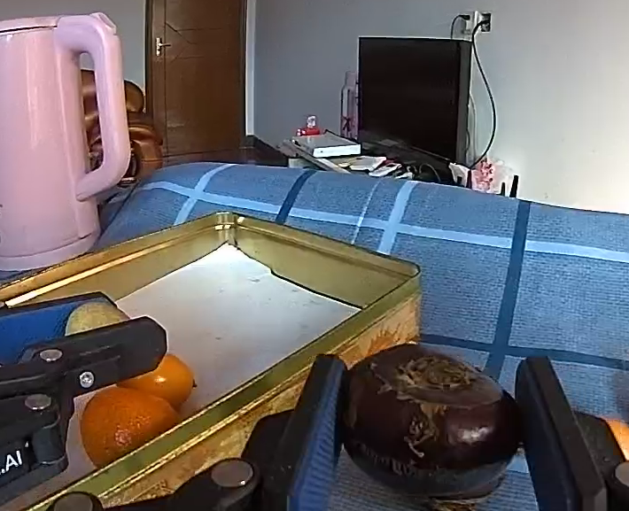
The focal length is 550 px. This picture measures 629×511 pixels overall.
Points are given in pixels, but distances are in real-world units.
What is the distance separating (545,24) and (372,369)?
1.723m

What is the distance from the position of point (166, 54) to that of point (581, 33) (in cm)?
360.5

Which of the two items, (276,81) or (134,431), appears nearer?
(134,431)

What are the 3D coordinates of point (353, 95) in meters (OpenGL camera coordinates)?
(0.176, 0.793, -2.621)

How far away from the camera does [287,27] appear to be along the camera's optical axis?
363.6cm

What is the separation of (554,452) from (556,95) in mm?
1678

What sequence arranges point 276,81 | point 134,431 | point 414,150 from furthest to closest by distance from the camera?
point 276,81 → point 414,150 → point 134,431

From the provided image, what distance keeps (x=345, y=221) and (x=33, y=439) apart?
0.375 meters

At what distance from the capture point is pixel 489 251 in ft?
1.320

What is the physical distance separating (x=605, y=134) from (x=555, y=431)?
154.5 centimetres

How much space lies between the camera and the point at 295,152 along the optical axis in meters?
2.701

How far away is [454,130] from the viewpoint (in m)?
1.791

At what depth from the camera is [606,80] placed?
132.1 centimetres

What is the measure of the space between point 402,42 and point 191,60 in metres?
2.782

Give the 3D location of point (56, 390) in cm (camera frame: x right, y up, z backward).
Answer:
(-7.0, -3.5, -13.1)

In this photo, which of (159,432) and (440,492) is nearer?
(440,492)

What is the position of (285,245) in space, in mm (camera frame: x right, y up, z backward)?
(-22, 7, -419)

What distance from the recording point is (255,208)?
50.5cm

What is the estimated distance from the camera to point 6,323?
16.5 centimetres

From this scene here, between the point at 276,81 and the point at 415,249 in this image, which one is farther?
the point at 276,81

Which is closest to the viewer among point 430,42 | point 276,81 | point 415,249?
point 415,249

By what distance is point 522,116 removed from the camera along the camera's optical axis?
1.670 meters

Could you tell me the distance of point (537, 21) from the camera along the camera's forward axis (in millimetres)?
1521
